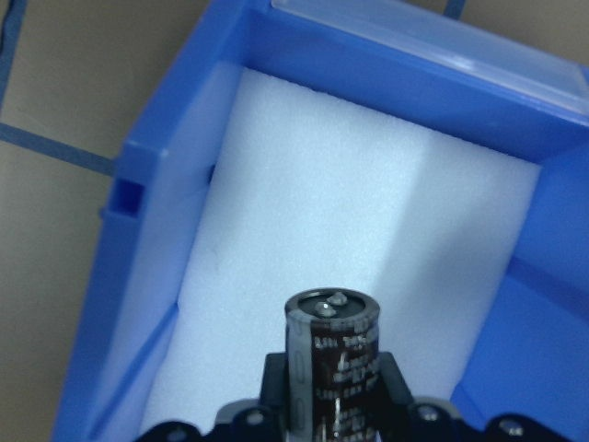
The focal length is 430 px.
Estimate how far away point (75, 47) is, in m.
0.253
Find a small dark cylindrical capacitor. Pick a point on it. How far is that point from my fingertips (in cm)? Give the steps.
Where the fingertips would meet: pixel (328, 378), depth ~ 16.0 cm
Small dark cylindrical capacitor: pixel (332, 322), depth ~ 13.2 cm
Forward = object depth - fingertip depth = 13.2 - 16.0 = -2.8 cm
Right of the fingertips ~ -0.1 cm
Down from the fingertips ~ -2.8 cm
Straight-line distance = sqrt(forward**2 + right**2 + down**2) = sqrt((-2.8)**2 + (-0.1)**2 + (-2.8)**2) = 4.0 cm
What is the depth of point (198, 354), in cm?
28.0
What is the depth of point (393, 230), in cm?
26.7
